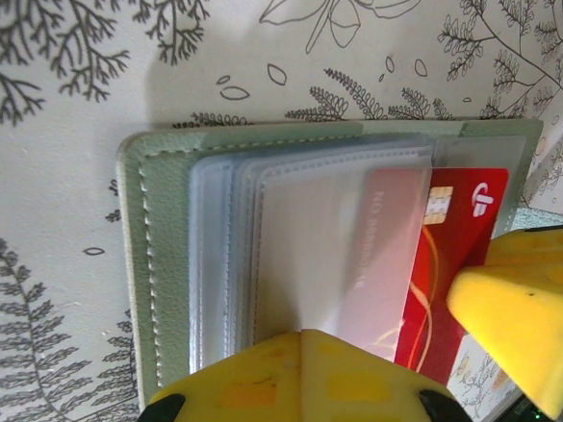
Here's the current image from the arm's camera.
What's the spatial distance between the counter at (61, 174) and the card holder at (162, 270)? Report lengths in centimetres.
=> approx 2.5 centimetres
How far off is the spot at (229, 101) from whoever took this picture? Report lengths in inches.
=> Close to 2.9 inches.
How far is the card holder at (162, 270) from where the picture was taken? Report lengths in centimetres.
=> 7.4 centimetres, roughly.
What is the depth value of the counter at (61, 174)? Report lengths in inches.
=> Maybe 2.4 inches.
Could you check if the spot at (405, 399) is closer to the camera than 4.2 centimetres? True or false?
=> false
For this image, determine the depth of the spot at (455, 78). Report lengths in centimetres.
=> Looks like 11.3 centimetres.
